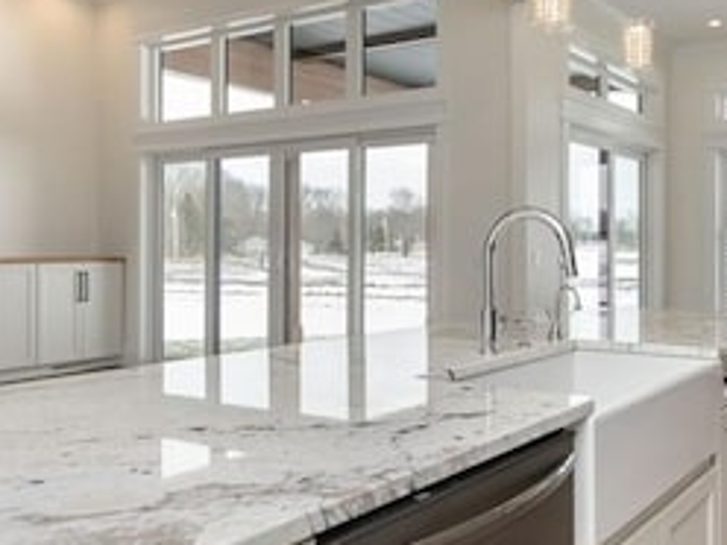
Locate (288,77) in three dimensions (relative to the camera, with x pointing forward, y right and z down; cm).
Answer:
(614, -49, -151)

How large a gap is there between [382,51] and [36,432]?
4.66 meters

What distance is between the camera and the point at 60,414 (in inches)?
59.3

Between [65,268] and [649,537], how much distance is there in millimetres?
6167

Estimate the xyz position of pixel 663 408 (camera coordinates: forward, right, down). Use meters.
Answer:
(1.67, 0.70, 0.32)

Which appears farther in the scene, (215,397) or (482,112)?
(482,112)

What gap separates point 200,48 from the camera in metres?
6.88

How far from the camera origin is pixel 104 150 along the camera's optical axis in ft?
24.9

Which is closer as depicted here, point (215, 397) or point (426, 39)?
point (215, 397)

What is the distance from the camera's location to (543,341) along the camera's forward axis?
2.31 m

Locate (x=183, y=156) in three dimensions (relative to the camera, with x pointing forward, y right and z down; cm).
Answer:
(701, -141, -100)

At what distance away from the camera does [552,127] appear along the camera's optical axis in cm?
498

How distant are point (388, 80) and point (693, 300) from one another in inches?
135

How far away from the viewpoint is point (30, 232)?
286 inches

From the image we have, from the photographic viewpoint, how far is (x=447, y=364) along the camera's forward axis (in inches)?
73.0

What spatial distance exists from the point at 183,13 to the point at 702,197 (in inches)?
185

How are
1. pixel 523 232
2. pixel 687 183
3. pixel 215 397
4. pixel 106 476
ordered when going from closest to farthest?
pixel 106 476
pixel 215 397
pixel 523 232
pixel 687 183

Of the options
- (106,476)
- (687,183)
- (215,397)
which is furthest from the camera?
(687,183)

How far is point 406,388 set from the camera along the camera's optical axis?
1617mm

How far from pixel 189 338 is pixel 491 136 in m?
3.47

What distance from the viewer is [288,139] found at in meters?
6.16

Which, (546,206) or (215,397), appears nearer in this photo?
(215,397)

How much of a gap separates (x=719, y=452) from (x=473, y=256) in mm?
3033
